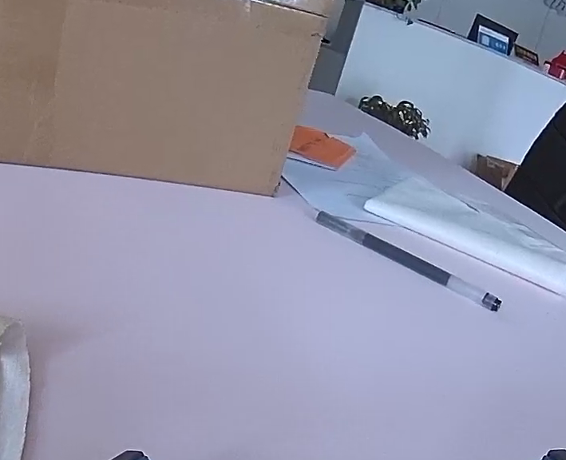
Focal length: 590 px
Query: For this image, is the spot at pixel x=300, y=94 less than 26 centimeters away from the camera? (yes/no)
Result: no
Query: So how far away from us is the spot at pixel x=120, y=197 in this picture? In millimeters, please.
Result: 396 millimeters
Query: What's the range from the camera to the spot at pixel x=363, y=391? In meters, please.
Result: 0.250 meters
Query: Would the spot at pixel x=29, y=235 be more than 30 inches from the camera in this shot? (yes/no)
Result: no
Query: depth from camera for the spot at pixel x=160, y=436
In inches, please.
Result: 7.6 inches
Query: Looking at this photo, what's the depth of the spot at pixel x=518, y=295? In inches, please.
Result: 16.4 inches
